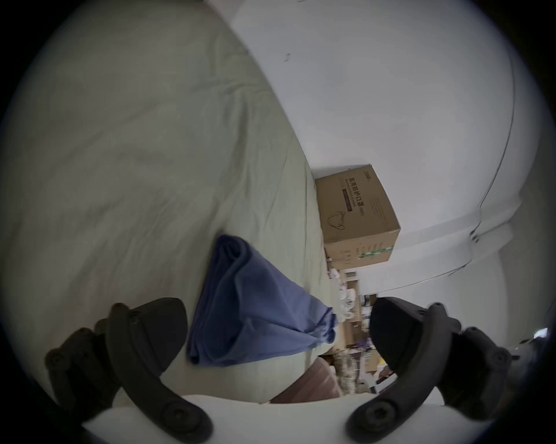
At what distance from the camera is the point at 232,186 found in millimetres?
210

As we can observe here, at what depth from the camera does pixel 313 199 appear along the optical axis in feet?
3.042

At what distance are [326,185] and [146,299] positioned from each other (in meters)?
1.277

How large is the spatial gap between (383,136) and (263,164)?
43.28 inches

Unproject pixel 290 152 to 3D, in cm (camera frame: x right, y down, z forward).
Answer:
(4.9, -28.8, 63.1)

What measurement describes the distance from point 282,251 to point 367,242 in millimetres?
823

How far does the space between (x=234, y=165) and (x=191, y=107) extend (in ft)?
0.337

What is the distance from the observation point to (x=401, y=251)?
2.153 metres

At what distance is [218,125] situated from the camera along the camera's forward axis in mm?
203

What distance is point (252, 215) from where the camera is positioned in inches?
9.56

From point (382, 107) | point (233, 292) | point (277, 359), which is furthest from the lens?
point (382, 107)

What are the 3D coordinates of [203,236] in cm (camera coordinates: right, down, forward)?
(-7.1, 1.3, 14.7)

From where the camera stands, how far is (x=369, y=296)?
2.554 metres

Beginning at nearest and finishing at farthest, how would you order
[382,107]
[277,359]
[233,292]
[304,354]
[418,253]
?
[233,292] → [277,359] → [304,354] → [382,107] → [418,253]

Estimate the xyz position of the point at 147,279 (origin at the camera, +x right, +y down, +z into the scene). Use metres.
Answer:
(-0.090, 0.040, 0.086)

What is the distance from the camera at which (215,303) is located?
138 millimetres

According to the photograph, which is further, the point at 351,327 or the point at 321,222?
the point at 351,327

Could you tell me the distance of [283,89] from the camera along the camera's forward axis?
734 millimetres

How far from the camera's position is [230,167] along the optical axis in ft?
0.708

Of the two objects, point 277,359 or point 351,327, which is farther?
point 351,327

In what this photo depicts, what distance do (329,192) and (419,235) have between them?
2.068 m

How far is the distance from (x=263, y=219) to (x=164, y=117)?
20.8cm
